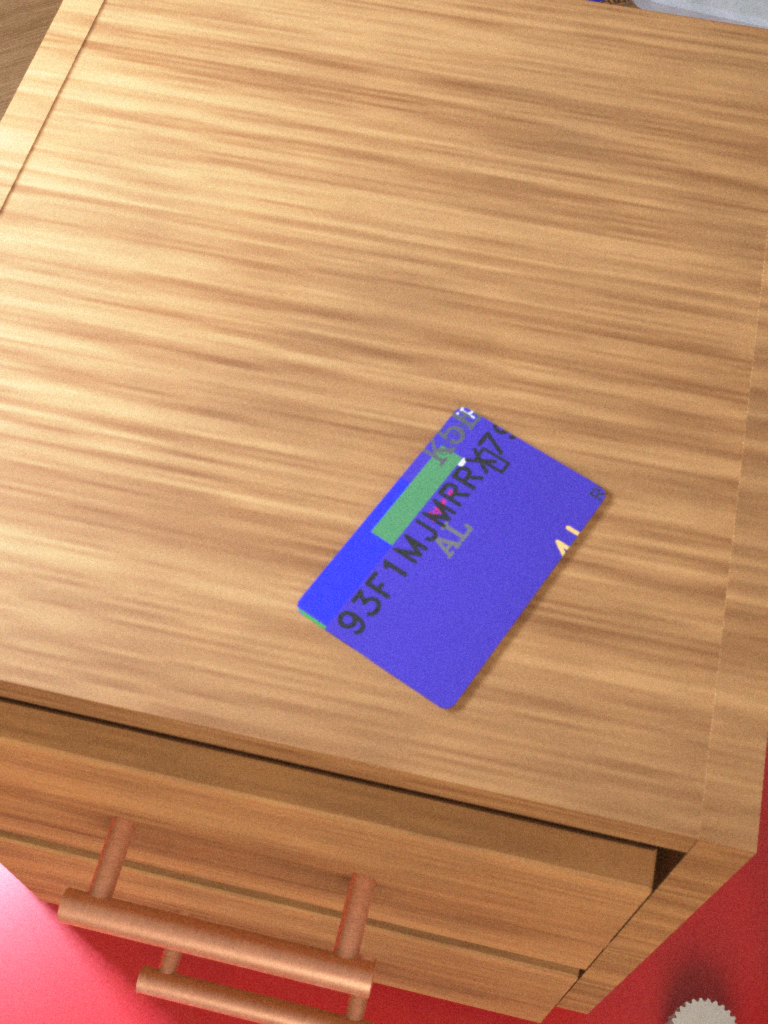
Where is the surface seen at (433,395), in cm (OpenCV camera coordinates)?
(1.6, -3.7, 40.2)

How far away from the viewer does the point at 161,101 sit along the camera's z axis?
1.520ft

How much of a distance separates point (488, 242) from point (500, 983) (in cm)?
29.7

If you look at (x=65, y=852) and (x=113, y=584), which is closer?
(x=113, y=584)

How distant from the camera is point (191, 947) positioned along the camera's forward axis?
396 mm

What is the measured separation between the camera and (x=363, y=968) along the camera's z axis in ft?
1.284

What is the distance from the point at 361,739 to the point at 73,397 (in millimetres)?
144

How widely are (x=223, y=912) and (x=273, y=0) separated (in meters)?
0.364

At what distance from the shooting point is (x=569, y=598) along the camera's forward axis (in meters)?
0.368

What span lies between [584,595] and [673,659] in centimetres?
3.1

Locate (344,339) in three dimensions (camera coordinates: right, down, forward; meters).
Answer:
(-0.013, -0.056, 0.412)

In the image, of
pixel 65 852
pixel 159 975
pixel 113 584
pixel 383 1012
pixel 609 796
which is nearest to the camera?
pixel 609 796

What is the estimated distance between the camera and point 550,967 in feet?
1.560

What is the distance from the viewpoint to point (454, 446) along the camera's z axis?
0.392m

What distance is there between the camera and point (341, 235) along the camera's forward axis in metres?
0.433

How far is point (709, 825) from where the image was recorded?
13.23 inches

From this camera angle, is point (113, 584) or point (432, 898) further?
point (432, 898)
